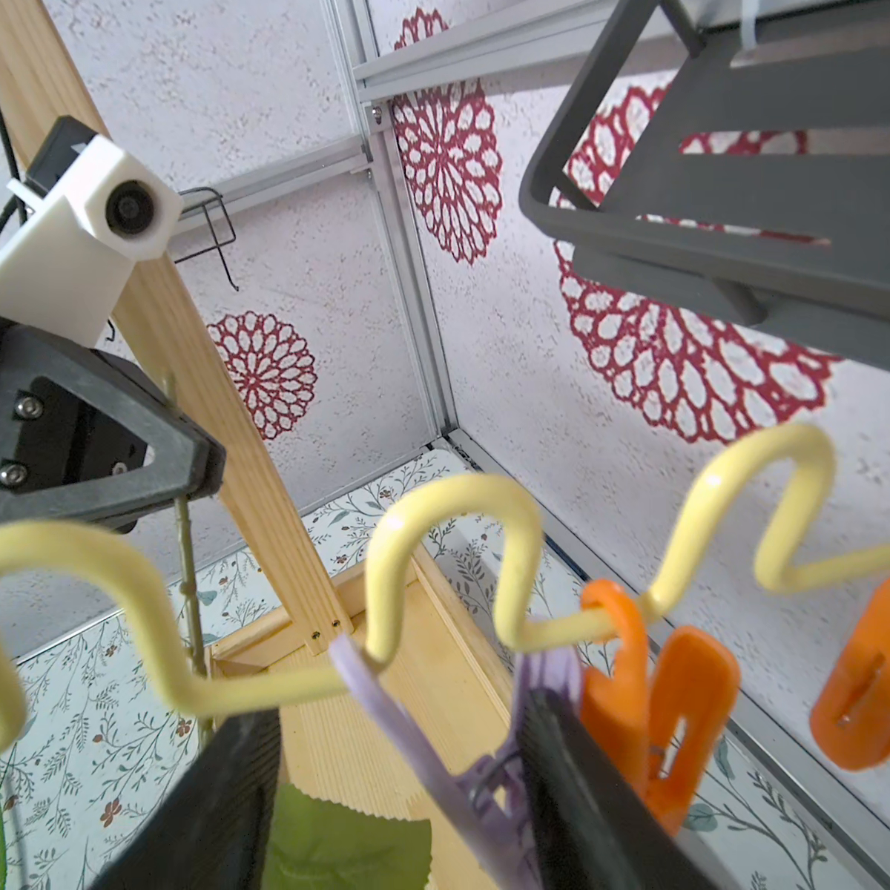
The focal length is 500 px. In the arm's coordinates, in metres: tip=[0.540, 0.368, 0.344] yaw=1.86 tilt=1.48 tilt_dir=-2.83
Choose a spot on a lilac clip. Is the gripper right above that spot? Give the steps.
Lilac clip: pixel (496, 829)
Going straight down, the gripper lands at: (402, 719)
Offset right in the picture ≈ 0.014 m
Offset up in the picture ≈ -0.013 m
Picture right, in the arm's axes = (cos(yaw), sin(yaw)) = (cos(1.86), sin(1.86)) = (-0.285, 0.958)
Picture up, in the arm's axes = (-sin(yaw), cos(yaw)) = (-0.958, -0.285)
Move = offset right * picture right + offset up * picture up = 0.014 * (-0.285, 0.958) + (-0.013) * (-0.958, -0.285) = (0.008, 0.017) m
New position = tip + move = (0.540, 0.368) + (0.008, 0.017) = (0.548, 0.385) m
Distance to move = sqrt(0.008^2 + 0.017^2) = 0.019 m
Lined up (within 0.02 m)? 0.019 < 0.02, so yes
